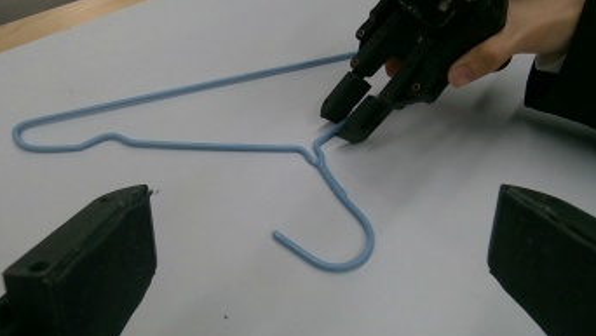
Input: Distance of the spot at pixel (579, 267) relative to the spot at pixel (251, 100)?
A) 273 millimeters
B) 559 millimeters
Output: A
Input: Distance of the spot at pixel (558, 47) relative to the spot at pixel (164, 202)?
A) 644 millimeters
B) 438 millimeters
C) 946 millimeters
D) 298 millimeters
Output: D
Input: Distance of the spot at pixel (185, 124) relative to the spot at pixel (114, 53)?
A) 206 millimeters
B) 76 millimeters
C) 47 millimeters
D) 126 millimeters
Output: D
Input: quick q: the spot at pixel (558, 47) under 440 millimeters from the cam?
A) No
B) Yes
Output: B
